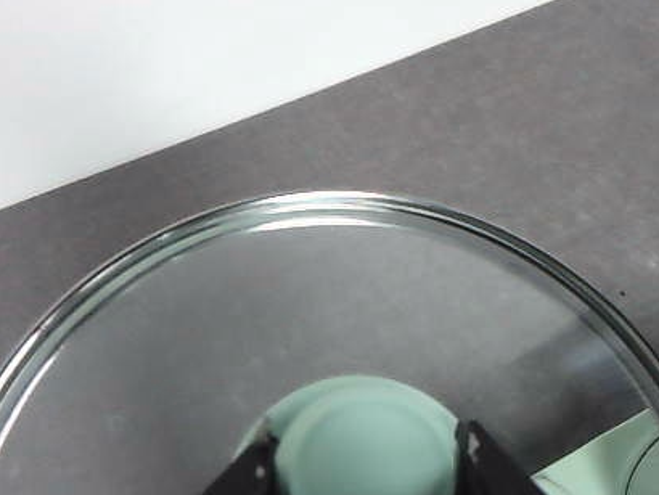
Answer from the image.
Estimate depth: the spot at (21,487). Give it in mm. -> ~449 millimeters
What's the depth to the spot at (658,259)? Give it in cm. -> ~55.0 centimeters
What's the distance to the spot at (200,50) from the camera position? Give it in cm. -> ~55.4 centimeters
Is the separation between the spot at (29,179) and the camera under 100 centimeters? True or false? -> true
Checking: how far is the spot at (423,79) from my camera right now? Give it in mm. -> ~656 millimeters
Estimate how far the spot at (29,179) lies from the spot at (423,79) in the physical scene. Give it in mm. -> ~336 millimeters
